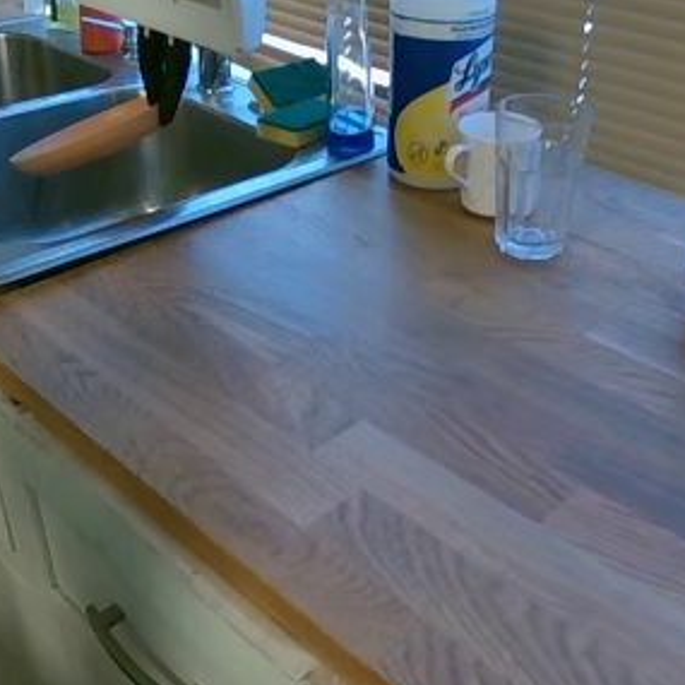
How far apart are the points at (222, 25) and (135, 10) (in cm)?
9.6
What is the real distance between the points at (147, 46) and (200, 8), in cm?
8.4
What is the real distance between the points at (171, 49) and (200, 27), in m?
0.05
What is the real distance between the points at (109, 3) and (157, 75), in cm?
7.7
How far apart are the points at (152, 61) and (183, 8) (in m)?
0.07
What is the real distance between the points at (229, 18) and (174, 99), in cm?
12.6
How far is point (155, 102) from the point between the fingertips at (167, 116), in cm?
2.1
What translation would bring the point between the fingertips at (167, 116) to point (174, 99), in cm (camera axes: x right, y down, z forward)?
1.1, -1.3, -1.7
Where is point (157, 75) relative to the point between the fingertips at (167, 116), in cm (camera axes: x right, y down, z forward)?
-0.2, -3.2, -3.3
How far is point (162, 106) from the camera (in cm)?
93.3
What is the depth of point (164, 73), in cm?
91.2
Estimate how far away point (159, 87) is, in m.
0.92
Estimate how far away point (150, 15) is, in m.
0.88
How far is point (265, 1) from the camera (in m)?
0.85
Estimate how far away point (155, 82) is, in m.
0.92
